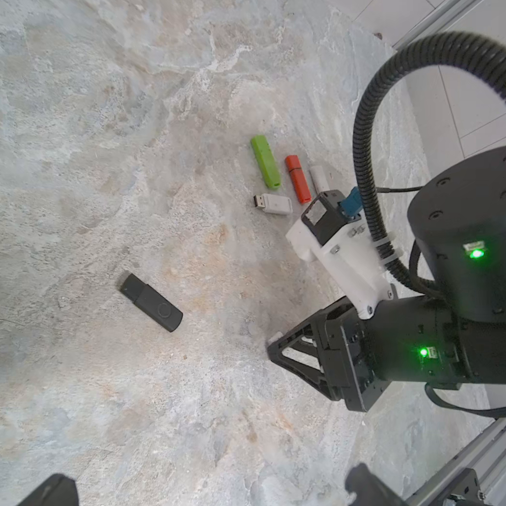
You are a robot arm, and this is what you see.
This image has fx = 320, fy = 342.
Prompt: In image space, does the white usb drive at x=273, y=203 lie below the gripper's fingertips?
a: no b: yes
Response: a

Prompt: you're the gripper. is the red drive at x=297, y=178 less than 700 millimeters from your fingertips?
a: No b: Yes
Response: b

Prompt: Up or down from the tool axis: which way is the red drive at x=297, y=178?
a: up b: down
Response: a

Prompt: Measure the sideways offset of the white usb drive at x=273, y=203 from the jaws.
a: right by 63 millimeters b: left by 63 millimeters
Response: a

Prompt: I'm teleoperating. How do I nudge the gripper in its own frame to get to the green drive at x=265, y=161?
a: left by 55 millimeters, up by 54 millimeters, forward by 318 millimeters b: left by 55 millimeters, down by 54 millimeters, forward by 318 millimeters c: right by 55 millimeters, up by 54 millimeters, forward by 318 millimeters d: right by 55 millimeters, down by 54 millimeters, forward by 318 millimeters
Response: c

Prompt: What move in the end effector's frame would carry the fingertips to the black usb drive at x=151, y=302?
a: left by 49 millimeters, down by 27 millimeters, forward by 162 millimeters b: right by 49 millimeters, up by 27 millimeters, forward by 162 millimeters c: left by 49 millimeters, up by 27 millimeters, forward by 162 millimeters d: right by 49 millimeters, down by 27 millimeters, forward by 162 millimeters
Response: a

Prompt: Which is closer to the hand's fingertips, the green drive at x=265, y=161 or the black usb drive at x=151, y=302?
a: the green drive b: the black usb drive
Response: b

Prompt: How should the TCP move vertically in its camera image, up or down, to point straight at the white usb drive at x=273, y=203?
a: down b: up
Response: b

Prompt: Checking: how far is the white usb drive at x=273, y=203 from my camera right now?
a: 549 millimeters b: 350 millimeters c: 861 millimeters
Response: b

